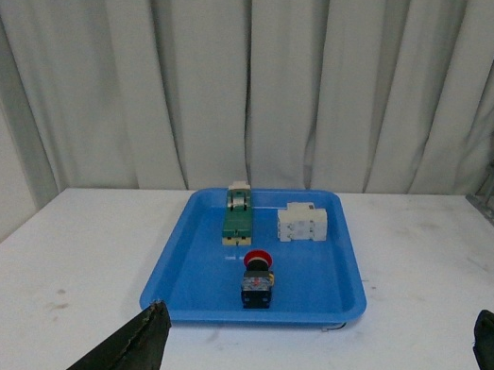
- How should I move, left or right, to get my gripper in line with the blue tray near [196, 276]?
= left
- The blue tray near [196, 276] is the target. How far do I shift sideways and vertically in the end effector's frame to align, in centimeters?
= left 12.4 and down 24.7
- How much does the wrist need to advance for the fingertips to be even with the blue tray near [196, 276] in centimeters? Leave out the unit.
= 33.7
